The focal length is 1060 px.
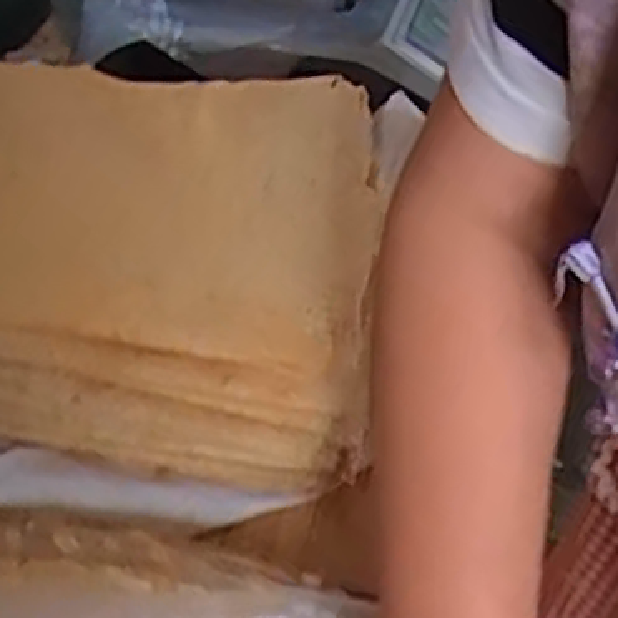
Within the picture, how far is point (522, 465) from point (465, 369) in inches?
1.62

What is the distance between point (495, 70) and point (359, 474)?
10.65 inches

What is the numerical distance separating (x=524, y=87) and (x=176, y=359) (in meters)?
0.23

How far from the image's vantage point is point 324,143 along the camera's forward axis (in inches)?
22.24

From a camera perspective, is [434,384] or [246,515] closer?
[434,384]

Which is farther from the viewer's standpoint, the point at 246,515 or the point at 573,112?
the point at 246,515

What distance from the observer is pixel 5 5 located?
112.4 centimetres

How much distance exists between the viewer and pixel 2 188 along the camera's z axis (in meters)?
0.54

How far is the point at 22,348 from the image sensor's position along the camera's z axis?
512 mm

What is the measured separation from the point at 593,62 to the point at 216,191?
283mm

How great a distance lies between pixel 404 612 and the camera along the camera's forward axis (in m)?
0.38

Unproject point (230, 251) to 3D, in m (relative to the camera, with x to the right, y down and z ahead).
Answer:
(-0.040, -0.029, 0.538)

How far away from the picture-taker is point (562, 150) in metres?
0.35

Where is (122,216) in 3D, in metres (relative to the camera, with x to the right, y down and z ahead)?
(-0.098, -0.048, 0.550)

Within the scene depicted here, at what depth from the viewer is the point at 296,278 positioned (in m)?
0.53

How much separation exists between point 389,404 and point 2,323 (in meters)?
0.21

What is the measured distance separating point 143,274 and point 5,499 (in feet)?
0.42

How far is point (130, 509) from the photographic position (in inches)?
21.24

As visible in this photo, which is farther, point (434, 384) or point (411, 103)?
point (411, 103)

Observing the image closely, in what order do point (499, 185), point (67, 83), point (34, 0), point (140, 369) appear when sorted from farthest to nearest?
1. point (34, 0)
2. point (67, 83)
3. point (140, 369)
4. point (499, 185)

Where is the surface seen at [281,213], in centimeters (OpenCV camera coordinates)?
(-1.4, -5.0, 55.2)

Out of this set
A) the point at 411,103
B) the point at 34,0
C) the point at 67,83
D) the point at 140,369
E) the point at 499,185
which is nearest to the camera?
the point at 499,185

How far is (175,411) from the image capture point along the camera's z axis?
518 mm
